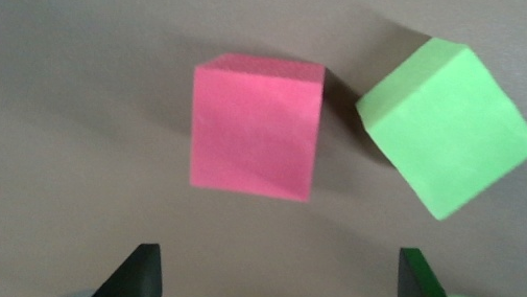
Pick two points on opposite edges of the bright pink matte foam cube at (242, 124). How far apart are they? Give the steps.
Actual size ≈ 6.0 cm
Edge pixels: (192, 118), (317, 133)
Size in pixels = sqrt((317 - 192)^2 + (133 - 118)^2) = 126 px
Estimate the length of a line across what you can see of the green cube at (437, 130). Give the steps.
Actual size ≈ 5.9 cm
Edge pixels: (393, 164), (497, 85)
Size in pixels = sqrt((497 - 393)^2 + (164 - 85)^2) = 131 px
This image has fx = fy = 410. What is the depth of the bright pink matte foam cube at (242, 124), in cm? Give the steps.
Distance from the camera = focal length * actual size / size in pixels = 410 * 6.0 / 126 = 19.5 cm
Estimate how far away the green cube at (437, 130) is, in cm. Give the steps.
Distance from the camera = focal length * actual size / size in pixels = 410 * 5.9 / 131 = 18.5 cm
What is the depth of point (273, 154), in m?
0.19
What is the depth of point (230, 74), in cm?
18.6
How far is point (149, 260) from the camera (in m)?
0.14
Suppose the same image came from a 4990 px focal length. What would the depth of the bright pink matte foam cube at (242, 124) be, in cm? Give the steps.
Distance from the camera = focal length * actual size / size in pixels = 4990 * 6.0 / 126 = 237.6 cm
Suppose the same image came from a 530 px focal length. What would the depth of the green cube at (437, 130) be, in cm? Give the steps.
Distance from the camera = focal length * actual size / size in pixels = 530 * 5.9 / 131 = 23.9 cm
